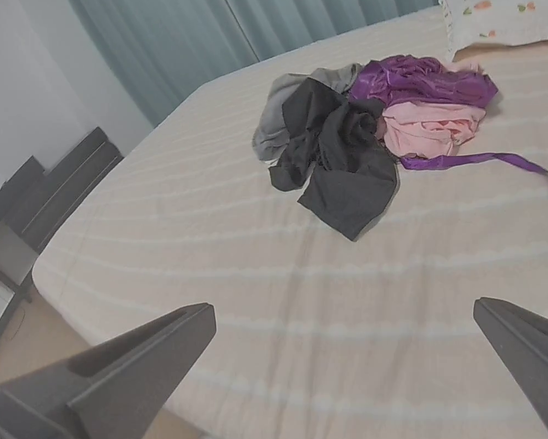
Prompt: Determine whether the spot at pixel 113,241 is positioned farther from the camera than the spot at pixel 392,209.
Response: Yes

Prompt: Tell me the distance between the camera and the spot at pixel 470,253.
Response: 10.5 in

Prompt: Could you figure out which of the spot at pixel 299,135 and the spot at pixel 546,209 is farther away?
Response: The spot at pixel 299,135

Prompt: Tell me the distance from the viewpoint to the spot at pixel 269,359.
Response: 13.0 in

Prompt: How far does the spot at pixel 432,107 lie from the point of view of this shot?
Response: 14.6 in

